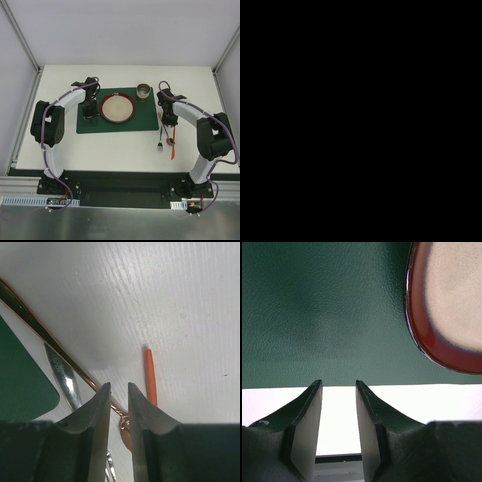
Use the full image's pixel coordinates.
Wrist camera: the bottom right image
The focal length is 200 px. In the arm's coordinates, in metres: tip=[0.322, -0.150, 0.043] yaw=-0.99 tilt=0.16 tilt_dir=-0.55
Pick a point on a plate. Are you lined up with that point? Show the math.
Plate: pixel (464, 300)
Where the gripper would land: (333, 358)
Gap right in the picture ≈ 0.083 m
Gap up in the picture ≈ 0.054 m
Picture right, in the arm's axes = (cos(yaw), sin(yaw)) = (cos(-0.99), sin(-0.99)) = (0.549, -0.836)
Picture up, in the arm's axes = (-sin(yaw), cos(yaw)) = (0.836, 0.549)
Move = gap right × picture right + gap up × picture up = 0.083 × (0.549, -0.836) + 0.054 × (0.836, 0.549) = (0.091, -0.040) m
New position = tip + move = (0.322, -0.150) + (0.091, -0.040) = (0.413, -0.190) m
Length of the move = √(0.091² + (-0.040)²) = 0.099 m
Lined up (within 0.02 m)? 0.099 ≥ 0.02, so no
